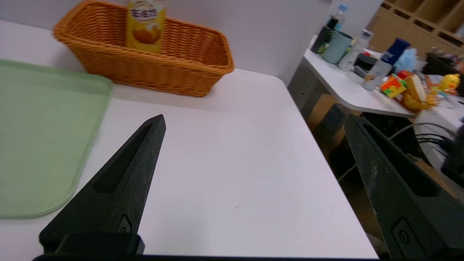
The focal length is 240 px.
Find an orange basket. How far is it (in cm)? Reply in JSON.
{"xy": [181, 71], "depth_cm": 41.0}
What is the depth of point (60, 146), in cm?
30.9
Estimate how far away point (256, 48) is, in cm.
59.9
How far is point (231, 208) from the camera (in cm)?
31.9
